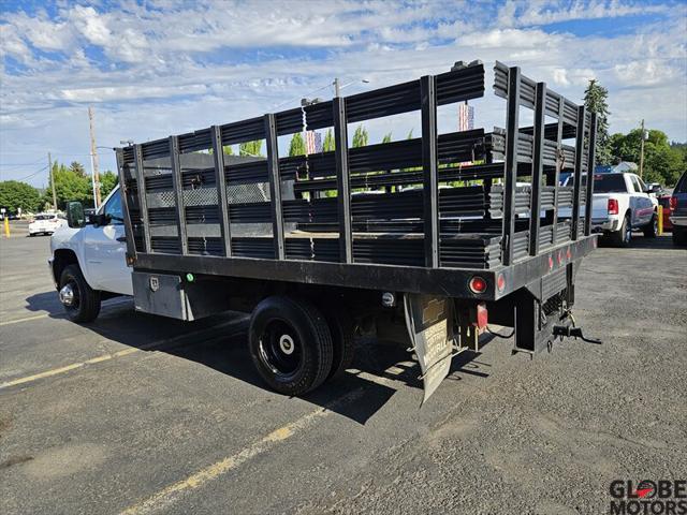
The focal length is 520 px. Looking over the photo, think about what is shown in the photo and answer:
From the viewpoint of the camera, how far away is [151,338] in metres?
6.56

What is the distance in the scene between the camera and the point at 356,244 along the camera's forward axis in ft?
11.8

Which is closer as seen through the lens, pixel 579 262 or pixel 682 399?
pixel 682 399

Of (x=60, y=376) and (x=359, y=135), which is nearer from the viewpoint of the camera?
(x=60, y=376)

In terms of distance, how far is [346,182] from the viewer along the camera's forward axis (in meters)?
3.52

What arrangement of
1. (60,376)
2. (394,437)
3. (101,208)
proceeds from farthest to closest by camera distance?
(101,208), (60,376), (394,437)

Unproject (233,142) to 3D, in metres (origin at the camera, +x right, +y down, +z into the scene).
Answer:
(-0.89, -0.93, 4.23)

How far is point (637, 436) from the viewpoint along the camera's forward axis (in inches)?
138

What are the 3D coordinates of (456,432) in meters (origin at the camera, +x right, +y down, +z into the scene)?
(0.79, 1.22, 3.64)

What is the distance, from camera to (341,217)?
11.6ft

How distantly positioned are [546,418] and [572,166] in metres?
2.03

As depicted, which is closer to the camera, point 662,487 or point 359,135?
point 662,487

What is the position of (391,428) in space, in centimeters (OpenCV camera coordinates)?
(34, 122, 375)

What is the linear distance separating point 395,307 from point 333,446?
1.05 meters

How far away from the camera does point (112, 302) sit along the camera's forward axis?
9273 millimetres

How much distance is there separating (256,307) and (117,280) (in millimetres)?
2732

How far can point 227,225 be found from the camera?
14.3 feet

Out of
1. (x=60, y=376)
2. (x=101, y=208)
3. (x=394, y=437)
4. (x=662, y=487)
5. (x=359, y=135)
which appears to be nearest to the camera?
(x=662, y=487)

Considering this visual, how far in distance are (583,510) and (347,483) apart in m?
1.28

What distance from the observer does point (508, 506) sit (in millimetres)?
2799

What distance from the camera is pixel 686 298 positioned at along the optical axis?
7.49 meters

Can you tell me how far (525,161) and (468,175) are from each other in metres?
0.40

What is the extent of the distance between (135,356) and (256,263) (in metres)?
2.51
